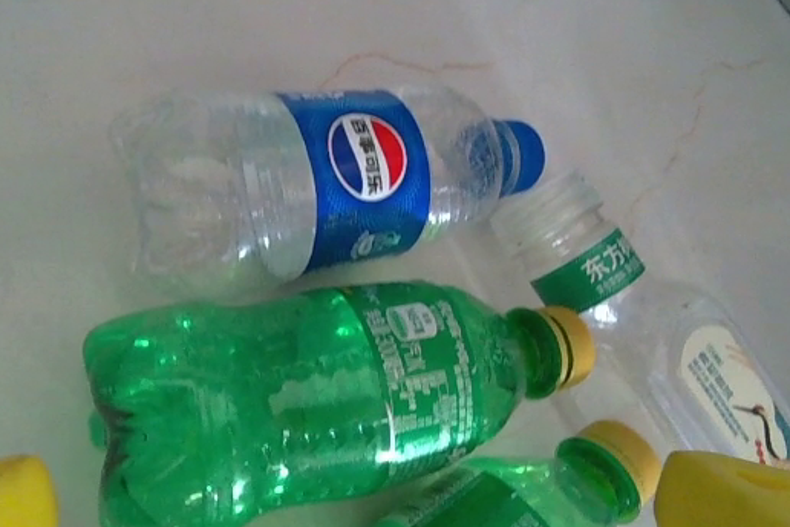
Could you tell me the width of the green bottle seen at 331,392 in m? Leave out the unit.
0.055

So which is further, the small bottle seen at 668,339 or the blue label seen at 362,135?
small bottle

